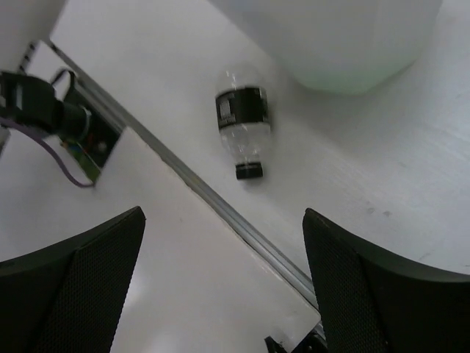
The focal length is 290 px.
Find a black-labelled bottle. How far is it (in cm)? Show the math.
Position in the image: (240, 99)
Edge pixels: (218, 125), (269, 118)
Span in the image = √((269 - 218)² + (125 - 118)²) = 51 px
Real span ≈ 6.0 cm
Depth = focal length × real span / span in the image = 290 × 6.0 / 51 = 34.1 cm
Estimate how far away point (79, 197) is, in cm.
53.3
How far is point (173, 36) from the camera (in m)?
0.463
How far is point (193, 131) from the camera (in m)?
0.423
